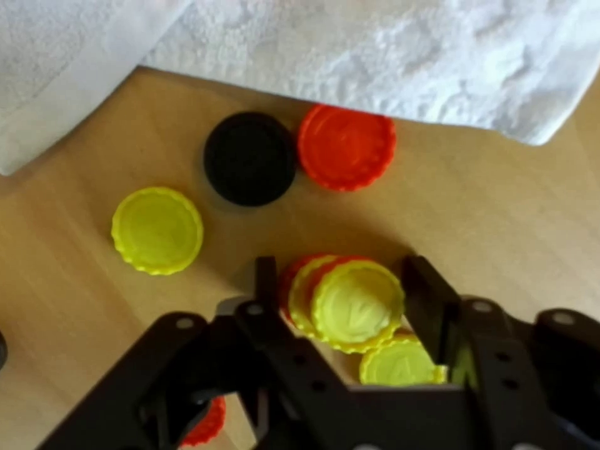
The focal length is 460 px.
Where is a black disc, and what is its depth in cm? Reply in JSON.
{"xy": [249, 155], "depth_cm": 15.1}
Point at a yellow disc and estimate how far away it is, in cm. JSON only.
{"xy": [157, 225], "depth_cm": 16.1}
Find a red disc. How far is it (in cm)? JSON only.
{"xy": [346, 138], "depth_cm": 14.9}
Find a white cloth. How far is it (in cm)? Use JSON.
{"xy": [4, 66], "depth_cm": 13.8}
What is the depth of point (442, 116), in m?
0.136
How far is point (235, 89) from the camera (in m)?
0.149
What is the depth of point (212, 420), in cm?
18.5
